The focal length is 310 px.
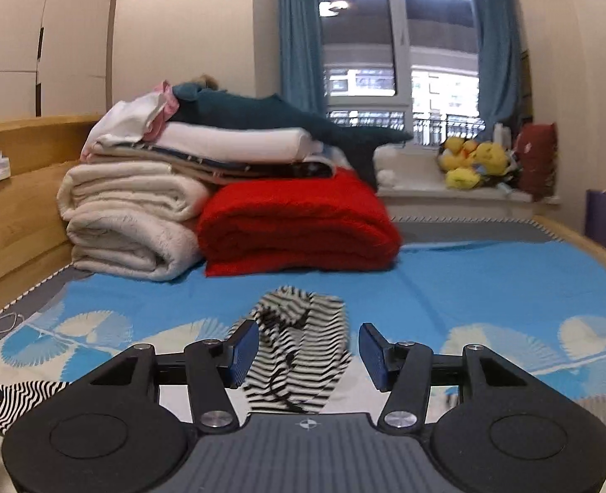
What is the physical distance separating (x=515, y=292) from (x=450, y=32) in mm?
2074

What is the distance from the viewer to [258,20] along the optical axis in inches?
47.57

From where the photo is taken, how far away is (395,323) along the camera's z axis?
0.629 meters

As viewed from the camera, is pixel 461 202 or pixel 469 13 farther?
pixel 469 13

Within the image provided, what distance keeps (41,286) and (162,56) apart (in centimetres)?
116.7

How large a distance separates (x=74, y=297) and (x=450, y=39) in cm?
264.2

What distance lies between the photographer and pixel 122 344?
581mm

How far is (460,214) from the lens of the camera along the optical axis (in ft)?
4.156

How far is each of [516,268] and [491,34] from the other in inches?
66.28

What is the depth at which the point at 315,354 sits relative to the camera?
0.532 metres

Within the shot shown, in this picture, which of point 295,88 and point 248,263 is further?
point 295,88

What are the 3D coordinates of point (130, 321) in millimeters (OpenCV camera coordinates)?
(-428, 182, 673)

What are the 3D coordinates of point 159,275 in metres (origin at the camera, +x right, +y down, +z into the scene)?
(-0.436, 0.085, 0.873)

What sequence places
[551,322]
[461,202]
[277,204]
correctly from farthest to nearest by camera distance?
[461,202], [277,204], [551,322]

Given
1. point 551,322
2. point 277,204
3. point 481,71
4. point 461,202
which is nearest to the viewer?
point 551,322

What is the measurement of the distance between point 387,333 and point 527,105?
5.885 ft

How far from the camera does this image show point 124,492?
0.105 ft

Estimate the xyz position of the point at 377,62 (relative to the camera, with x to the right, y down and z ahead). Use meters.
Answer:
(0.517, -1.301, 1.889)

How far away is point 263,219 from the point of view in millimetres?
835

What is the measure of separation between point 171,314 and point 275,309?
0.268 metres

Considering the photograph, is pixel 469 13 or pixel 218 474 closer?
pixel 218 474

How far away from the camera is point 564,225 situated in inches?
40.41

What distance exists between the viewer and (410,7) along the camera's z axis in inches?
67.72
